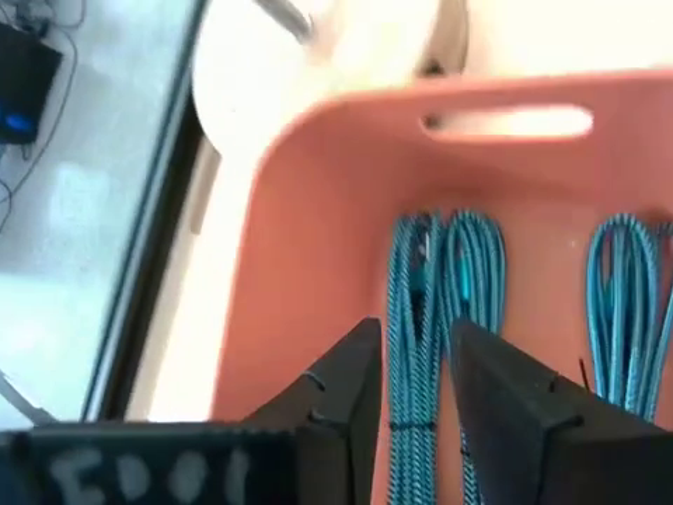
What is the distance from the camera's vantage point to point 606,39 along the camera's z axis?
0.549 feet

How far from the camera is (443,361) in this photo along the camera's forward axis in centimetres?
17.7

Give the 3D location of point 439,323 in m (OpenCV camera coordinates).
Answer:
(0.041, 0.028, 0.176)

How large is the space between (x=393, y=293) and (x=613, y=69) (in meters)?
0.11

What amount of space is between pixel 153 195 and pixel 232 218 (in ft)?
0.18

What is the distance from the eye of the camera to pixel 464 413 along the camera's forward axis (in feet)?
0.30

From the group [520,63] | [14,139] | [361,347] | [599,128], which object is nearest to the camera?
[361,347]

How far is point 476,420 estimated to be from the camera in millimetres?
84

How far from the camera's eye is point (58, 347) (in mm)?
1822

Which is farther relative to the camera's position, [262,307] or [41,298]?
[41,298]

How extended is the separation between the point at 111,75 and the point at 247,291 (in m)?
2.11

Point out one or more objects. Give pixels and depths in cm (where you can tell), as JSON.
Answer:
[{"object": "blue cable coil", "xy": [421, 303]}, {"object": "orange bin", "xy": [272, 253], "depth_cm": 15.7}]

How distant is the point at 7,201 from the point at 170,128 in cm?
241.3

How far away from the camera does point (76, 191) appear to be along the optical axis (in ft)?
6.32

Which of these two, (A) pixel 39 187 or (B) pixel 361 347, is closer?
(B) pixel 361 347

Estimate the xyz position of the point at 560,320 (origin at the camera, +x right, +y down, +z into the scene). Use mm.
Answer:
(81, 25, 158)

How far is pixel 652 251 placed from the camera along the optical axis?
0.463 feet

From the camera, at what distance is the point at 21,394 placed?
1906mm
